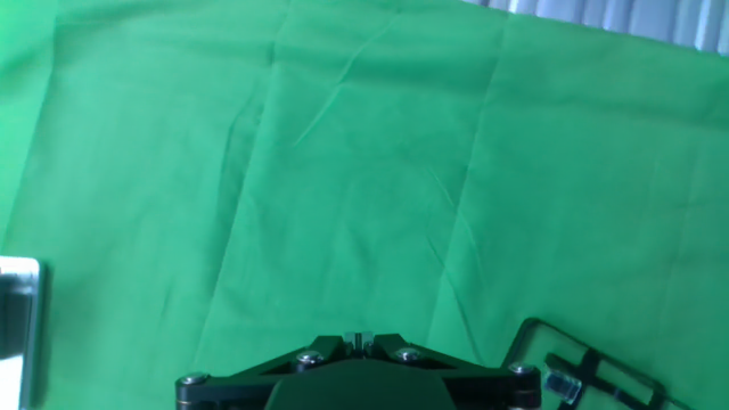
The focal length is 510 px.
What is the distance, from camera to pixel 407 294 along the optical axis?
418mm

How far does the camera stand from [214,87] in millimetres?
425

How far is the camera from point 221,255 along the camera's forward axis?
0.420 m

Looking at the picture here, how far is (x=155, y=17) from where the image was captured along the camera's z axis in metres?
0.425

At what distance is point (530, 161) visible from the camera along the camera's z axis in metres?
0.422

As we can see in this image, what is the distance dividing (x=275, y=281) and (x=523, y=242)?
0.205 meters

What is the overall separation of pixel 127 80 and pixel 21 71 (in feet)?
0.285

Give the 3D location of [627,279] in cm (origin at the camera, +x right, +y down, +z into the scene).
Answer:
(20.9, 6.4, 41.7)

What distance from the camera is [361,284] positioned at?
41.9 centimetres

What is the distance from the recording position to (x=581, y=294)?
1.368 feet

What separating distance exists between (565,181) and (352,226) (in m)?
0.178

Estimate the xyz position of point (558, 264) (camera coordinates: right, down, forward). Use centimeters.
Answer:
(15.5, 5.2, 41.8)

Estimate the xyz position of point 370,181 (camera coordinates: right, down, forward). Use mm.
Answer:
(2, -15, 422)

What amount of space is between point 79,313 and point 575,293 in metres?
0.402

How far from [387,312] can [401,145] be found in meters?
0.137

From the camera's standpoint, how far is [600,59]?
419 mm

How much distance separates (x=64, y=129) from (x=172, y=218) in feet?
0.376

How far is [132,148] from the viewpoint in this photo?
42.3 centimetres
